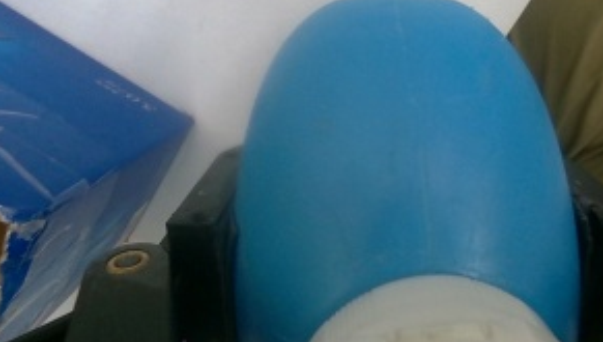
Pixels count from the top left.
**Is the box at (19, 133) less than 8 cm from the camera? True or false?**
false

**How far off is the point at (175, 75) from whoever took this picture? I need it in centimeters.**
roughly 29.3 cm

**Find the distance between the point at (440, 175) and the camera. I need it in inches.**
roughly 2.7 in

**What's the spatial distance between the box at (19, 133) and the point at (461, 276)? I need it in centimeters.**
roughly 17.1 cm

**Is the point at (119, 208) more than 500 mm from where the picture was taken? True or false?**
false

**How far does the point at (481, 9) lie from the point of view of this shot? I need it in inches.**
roughly 10.7 in

